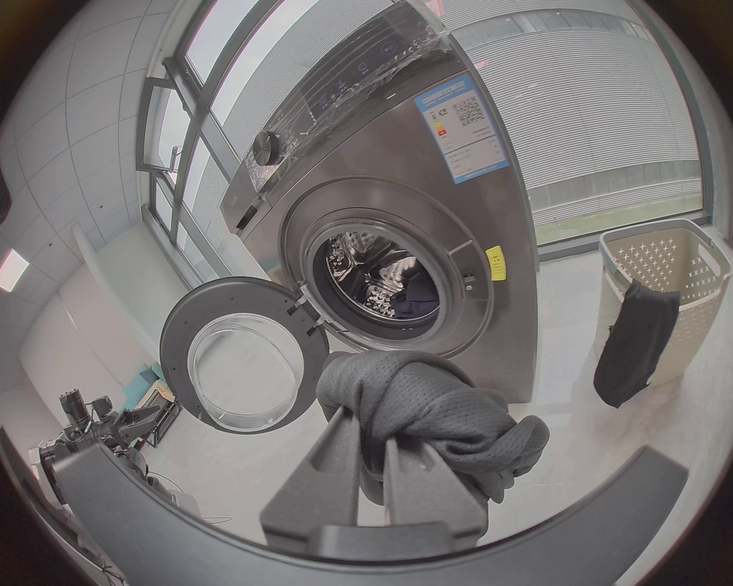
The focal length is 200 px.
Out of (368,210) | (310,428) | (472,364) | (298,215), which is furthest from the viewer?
(310,428)

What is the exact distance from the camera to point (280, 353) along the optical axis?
0.415 m

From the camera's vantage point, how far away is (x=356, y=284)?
2.288 ft

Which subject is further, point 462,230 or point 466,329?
point 466,329

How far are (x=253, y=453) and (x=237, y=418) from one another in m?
0.623

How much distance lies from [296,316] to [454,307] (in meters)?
0.363

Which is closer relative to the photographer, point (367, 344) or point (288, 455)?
point (367, 344)

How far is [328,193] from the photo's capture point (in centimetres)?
28.9

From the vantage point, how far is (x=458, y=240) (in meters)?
0.253

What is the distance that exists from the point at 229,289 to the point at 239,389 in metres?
0.263

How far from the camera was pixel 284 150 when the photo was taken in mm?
249

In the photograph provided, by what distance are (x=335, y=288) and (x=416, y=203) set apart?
339 millimetres

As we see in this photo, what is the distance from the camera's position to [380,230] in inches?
11.56

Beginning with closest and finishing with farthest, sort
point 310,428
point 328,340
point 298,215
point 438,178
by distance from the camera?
point 438,178, point 298,215, point 328,340, point 310,428

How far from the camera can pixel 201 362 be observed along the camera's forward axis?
0.377 m

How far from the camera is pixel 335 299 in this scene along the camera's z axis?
519mm

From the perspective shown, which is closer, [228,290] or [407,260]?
[228,290]

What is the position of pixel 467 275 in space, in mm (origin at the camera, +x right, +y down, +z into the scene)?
(152, -26, 281)

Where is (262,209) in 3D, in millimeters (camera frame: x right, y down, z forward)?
(-216, -171, 361)

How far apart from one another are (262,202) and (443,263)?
356 mm

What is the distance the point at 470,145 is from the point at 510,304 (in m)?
0.234

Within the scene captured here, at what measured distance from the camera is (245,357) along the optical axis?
42.7cm

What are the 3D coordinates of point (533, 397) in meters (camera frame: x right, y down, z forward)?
(0.472, 0.299, 0.415)
